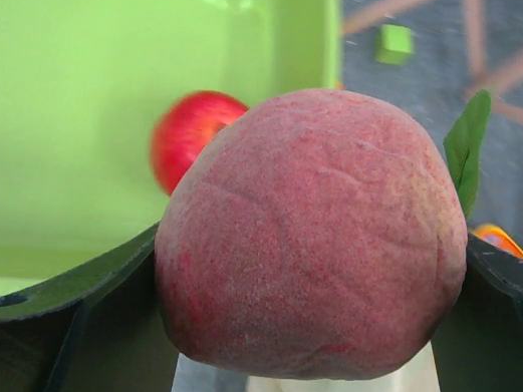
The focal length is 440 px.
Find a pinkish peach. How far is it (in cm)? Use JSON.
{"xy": [313, 232], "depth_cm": 8.2}
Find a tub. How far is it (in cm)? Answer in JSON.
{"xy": [31, 71], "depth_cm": 30.8}
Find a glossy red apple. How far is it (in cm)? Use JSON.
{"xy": [192, 132], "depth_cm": 26.1}
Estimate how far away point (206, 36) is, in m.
0.35
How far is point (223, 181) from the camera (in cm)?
8.9
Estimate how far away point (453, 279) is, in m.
0.09
